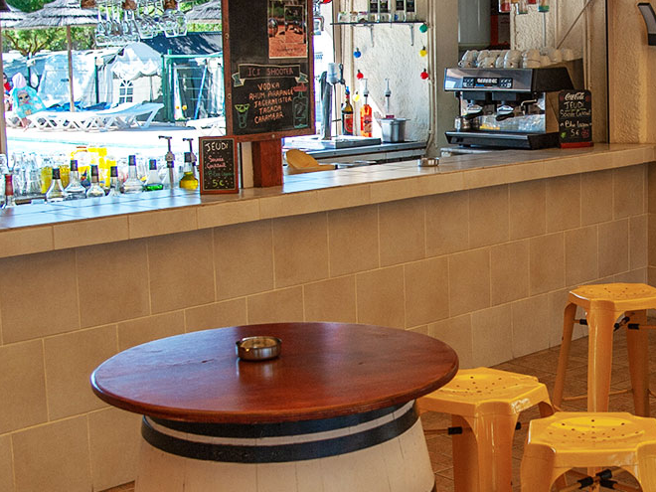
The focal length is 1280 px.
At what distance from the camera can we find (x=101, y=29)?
26.0 ft

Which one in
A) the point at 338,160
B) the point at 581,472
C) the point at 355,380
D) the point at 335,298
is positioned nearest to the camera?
the point at 355,380

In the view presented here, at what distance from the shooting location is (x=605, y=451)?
307 cm

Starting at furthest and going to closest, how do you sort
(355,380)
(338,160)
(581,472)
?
(338,160)
(581,472)
(355,380)

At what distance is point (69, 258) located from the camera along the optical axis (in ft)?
15.3

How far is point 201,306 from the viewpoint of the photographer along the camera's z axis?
505 centimetres

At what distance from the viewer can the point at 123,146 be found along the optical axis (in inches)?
320

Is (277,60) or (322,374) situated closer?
(322,374)

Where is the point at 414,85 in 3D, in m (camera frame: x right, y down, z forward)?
(0.56, -1.04, 8.30)

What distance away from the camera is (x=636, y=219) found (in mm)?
6942

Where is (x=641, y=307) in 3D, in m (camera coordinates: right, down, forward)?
(1.07, 0.21, 4.30)

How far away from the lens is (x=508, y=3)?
5647mm

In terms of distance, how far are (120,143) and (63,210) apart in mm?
3655

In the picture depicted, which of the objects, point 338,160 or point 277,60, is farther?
point 338,160

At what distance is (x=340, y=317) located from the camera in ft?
18.3

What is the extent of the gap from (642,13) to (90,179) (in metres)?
3.21

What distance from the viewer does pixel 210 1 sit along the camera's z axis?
6550 mm

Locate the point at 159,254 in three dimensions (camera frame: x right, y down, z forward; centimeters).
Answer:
(-61, 3, 490)

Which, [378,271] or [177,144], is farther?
[177,144]

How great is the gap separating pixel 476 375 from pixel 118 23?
4590 mm

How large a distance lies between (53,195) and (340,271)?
3.90 ft

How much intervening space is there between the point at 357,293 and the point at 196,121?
2.75m

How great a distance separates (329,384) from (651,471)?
931mm
